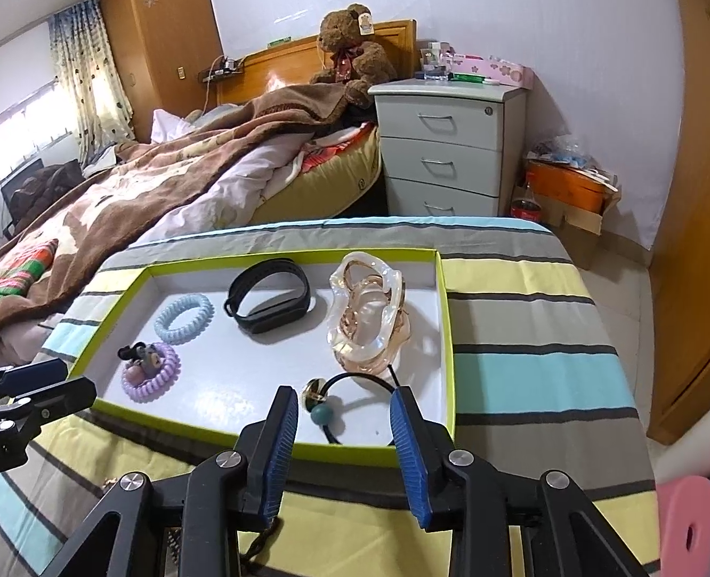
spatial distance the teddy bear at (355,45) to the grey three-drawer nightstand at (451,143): 54 cm
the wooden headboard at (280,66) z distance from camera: 145 cm
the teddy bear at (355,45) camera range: 94 cm
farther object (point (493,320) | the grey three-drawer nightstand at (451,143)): The grey three-drawer nightstand at (451,143)
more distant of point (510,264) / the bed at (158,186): The bed at (158,186)
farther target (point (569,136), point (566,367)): Point (569,136)
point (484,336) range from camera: 21 cm
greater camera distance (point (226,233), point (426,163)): Point (426,163)
